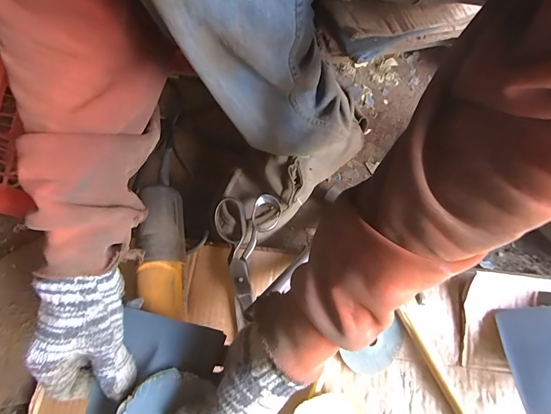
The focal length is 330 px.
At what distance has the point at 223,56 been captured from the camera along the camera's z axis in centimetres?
24.0

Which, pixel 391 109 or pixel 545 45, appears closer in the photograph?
pixel 545 45

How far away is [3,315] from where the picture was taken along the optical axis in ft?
1.463

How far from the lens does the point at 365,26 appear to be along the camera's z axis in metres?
0.434

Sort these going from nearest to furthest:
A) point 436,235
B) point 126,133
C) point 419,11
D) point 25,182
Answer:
point 436,235 → point 25,182 → point 126,133 → point 419,11

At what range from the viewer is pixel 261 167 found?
0.496 meters

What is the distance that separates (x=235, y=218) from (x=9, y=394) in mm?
348

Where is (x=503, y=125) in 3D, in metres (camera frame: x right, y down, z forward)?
(0.130, -0.046, 0.183)

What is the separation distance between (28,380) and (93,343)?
0.210m

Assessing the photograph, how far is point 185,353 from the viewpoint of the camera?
33.5 centimetres

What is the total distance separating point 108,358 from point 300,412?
0.693ft

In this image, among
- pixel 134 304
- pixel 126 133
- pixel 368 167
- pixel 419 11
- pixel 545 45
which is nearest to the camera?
pixel 545 45

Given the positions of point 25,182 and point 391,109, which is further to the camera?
point 391,109

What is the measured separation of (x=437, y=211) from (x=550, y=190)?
0.187 feet

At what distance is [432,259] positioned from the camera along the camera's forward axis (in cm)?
20.9

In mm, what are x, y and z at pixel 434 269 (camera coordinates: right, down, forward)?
(106, 42, 210)

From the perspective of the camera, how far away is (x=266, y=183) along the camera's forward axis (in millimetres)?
488

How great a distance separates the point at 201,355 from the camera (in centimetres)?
33.9

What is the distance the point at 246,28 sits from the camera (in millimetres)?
216

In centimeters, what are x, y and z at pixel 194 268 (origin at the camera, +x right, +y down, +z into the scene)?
(-10.9, 8.5, 45.0)

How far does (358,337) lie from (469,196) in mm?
134

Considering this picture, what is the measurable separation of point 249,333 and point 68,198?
0.195m

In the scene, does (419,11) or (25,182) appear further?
(419,11)
